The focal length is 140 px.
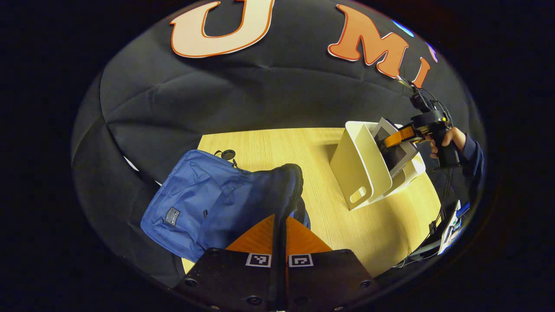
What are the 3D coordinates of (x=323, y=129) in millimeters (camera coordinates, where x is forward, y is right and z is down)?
(623, 223, -169)

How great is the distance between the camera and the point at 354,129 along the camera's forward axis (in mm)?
389

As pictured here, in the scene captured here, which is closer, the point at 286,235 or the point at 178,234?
the point at 286,235

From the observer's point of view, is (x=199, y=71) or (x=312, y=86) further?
(x=312, y=86)

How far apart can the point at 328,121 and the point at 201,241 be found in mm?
662

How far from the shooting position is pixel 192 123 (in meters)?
0.462

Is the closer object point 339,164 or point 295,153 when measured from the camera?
point 339,164

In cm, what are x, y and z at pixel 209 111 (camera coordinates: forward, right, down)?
(43.3, -24.4, -20.3)

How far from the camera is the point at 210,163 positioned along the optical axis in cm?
35.3

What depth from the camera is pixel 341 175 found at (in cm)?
42.1

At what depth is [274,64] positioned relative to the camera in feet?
0.995

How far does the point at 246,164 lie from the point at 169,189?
0.923ft

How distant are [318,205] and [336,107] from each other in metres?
0.431

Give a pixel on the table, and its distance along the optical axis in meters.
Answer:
[277,147], 0.542 meters

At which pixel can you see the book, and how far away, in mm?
(392, 158), 295 mm

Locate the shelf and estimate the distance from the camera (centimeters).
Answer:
(360, 169), 31.9 centimeters

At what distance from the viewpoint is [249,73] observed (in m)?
0.324

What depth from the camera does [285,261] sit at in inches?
2.49

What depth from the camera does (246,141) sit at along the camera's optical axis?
56.2 centimetres

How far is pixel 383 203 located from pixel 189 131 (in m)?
0.837

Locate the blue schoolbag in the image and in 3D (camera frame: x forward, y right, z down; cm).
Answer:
(195, 203), at (27.0, -19.0, 11.5)
